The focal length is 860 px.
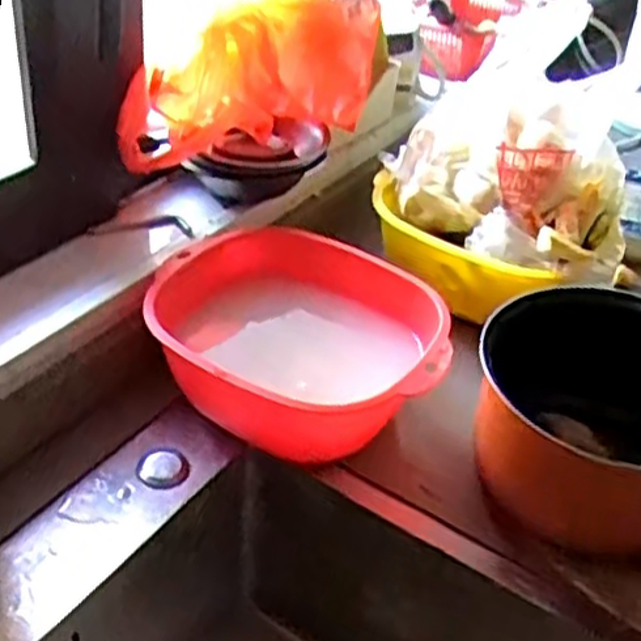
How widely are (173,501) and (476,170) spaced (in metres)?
0.389

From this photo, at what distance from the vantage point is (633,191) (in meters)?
0.983

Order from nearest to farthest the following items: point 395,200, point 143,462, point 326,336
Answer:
1. point 143,462
2. point 326,336
3. point 395,200

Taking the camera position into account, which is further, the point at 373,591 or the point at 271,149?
the point at 271,149

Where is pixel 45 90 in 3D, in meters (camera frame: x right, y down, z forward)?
(-0.207, -0.172, 0.643)

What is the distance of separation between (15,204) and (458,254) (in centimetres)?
37.3

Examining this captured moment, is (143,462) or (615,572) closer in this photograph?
(615,572)

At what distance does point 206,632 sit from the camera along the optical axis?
682mm

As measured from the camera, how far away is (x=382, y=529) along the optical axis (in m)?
0.647

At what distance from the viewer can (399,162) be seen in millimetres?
831

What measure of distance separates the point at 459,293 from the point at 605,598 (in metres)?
0.298

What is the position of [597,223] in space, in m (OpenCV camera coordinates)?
(0.248, -0.087, 0.779)

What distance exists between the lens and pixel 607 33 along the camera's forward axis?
113.3 cm

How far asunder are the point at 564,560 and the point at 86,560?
1.065 ft

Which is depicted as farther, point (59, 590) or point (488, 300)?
point (488, 300)

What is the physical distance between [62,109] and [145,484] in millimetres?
290

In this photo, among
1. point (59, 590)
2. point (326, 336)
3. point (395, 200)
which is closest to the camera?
point (59, 590)

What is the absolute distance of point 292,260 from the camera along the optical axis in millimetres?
730

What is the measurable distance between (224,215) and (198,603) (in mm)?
333

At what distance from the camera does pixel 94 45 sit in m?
0.620

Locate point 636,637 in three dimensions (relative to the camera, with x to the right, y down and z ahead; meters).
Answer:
(0.203, 0.204, 0.556)

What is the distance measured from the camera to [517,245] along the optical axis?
74.6 cm

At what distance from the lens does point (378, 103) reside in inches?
37.50
